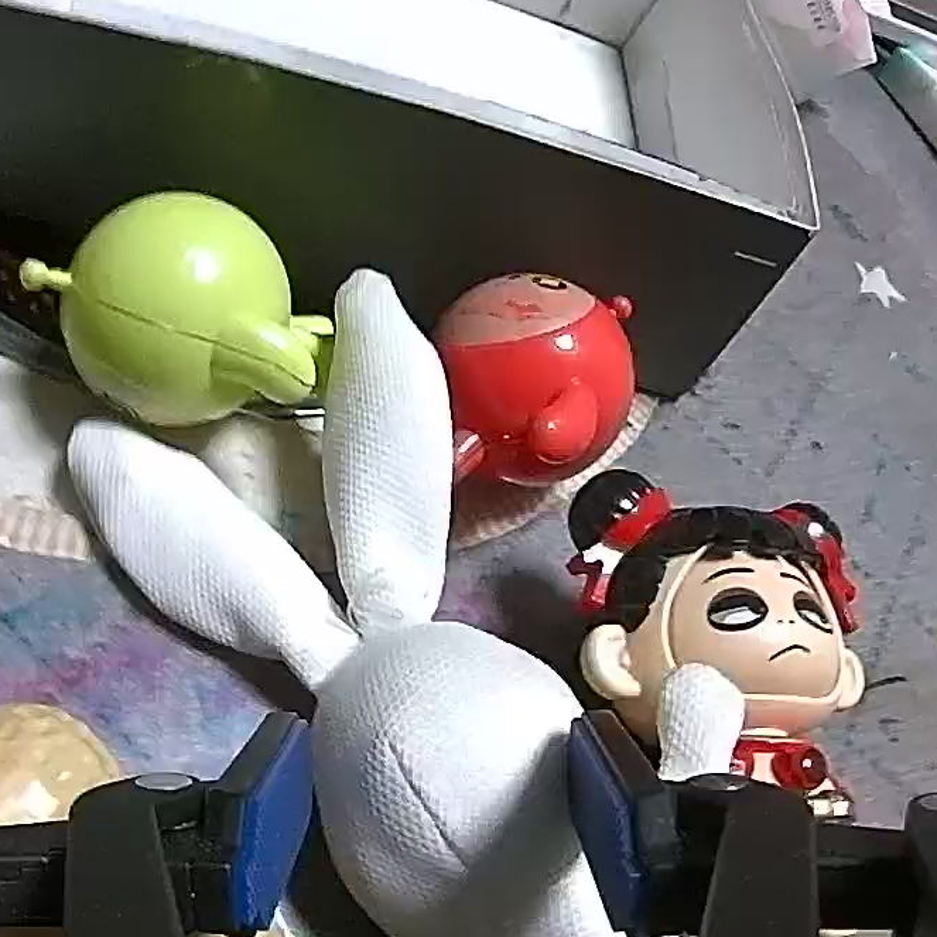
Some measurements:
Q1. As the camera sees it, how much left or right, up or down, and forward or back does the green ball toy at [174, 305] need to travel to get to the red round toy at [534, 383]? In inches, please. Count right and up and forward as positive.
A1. [+2.8, -0.5, +0.9]

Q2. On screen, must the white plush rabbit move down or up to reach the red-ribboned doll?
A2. up

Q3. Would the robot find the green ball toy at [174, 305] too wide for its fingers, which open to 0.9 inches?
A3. yes

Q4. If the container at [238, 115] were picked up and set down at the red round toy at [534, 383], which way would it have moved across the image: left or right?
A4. right

